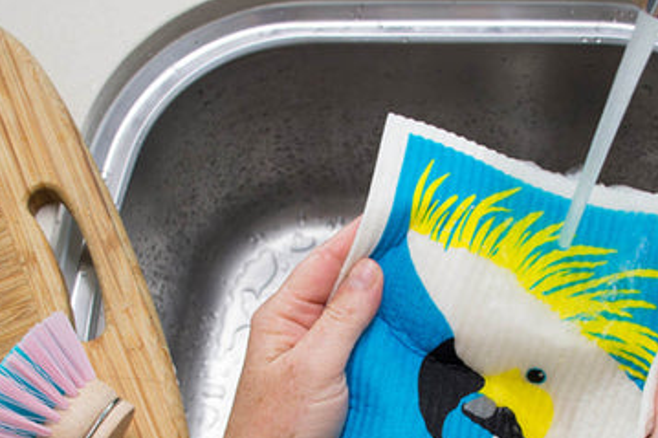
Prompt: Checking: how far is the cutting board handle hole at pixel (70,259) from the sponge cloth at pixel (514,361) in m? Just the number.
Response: 0.219

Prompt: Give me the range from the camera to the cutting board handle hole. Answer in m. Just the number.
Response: 0.576

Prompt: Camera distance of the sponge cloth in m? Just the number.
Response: 0.548

